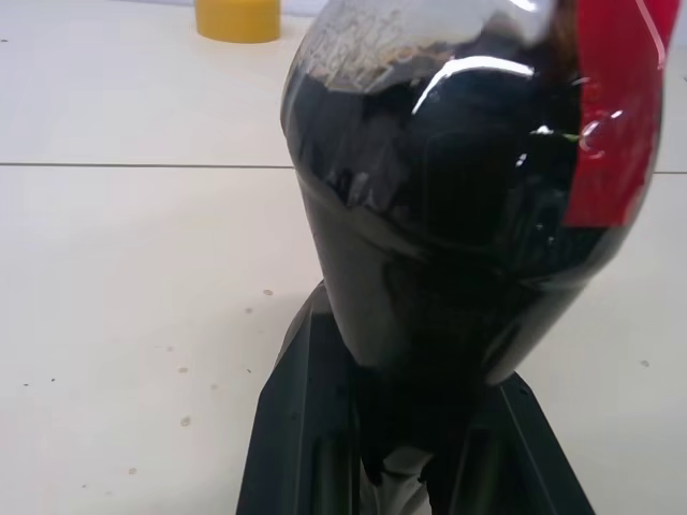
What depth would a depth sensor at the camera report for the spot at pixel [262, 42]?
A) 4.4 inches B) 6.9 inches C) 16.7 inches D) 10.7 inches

C

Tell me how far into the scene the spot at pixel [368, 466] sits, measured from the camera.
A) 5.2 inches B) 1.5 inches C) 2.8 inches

C

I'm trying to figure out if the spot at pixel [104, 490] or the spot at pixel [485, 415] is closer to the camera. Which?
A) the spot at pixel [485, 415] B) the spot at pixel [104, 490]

A

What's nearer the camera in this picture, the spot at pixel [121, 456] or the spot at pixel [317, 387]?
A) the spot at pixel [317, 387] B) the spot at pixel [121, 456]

A

